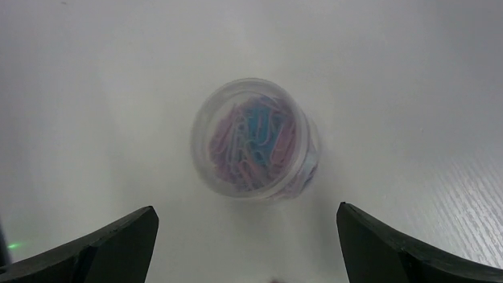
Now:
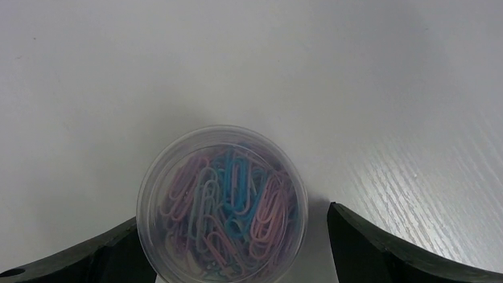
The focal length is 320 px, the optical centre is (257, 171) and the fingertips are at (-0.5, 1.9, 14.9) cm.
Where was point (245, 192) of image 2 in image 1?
[267, 130]
